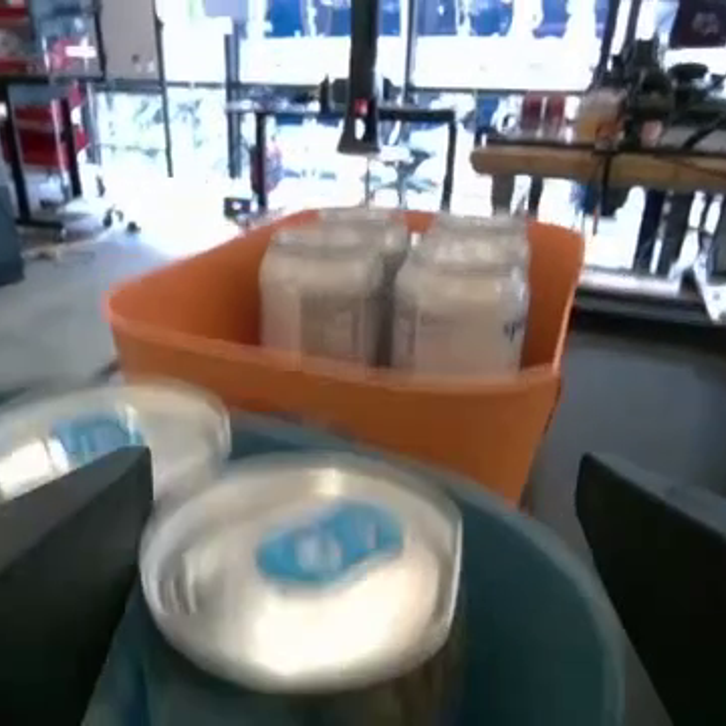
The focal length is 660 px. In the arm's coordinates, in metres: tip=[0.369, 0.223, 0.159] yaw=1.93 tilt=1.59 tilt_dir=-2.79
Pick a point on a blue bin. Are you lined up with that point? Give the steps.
Blue bin: pixel (541, 642)
Spot straight below the gripper: (369, 492)
Offset right in the image ~ 0.034 m
Offset up in the image ~ 0.005 m (measured parallel to the ground, though from here the point appears below the landing spot)
Image right, in the arm's axes = (cos(yaw), sin(yaw)) = (cos(1.93), sin(1.93)) = (-0.352, 0.936)
Image up, in the arm's axes = (-sin(yaw), cos(yaw)) = (-0.936, -0.352)
Move = offset right * image right + offset up * image up = 0.034 * (-0.352, 0.936) + 0.005 * (-0.936, -0.352) = (-0.017, 0.030) m
New position = tip + move = (0.369, 0.223) + (-0.017, 0.030) = (0.352, 0.253) m
Length of the move = sqrt((-0.017)**2 + 0.030**2) = 0.034 m
Lined up (within 0.02 m)? 0.034 >= 0.02, so no
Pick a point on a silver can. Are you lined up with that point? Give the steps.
Silver can: pixel (323, 265)
Spot straight below the gripper: (369, 492)
Offset right in the image ~ -0.003 m
Offset up in the image ~ 0.221 m
Image right, in the arm's axes = (cos(yaw), sin(yaw)) = (cos(1.93), sin(1.93)) = (-0.352, 0.936)
Image up, in the arm's axes = (-sin(yaw), cos(yaw)) = (-0.936, -0.352)
Move = offset right * image right + offset up * image up = -0.003 * (-0.352, 0.936) + 0.221 * (-0.936, -0.352) = (-0.206, -0.081) m
New position = tip + move = (0.369, 0.223) + (-0.206, -0.081) = (0.163, 0.142) m
Length of the move = sqrt((-0.206)**2 + (-0.081)**2) = 0.221 m
Lined up (within 0.02 m)? 0.221 >= 0.02, so no
